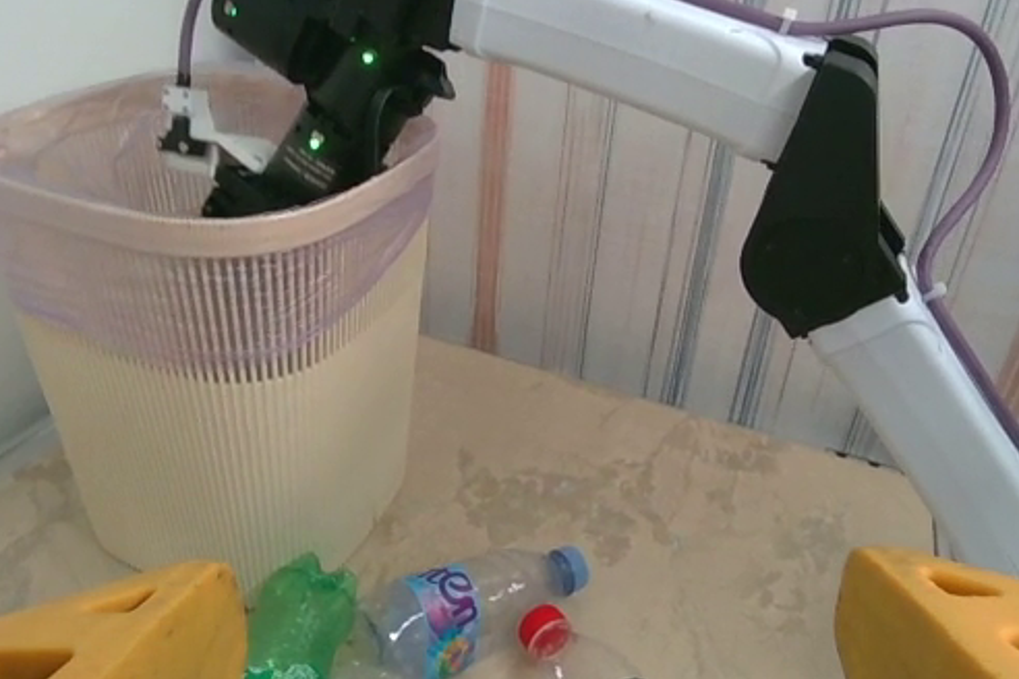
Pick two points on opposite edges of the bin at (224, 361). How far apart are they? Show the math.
Actual span: about 24.9 cm
Edges: (17, 311), (414, 352)
Span in the image = sqrt((414 - 17)^2 + (352 - 311)^2) = 399 px
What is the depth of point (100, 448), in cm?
50.4
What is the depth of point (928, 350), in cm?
39.9
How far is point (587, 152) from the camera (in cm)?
79.6
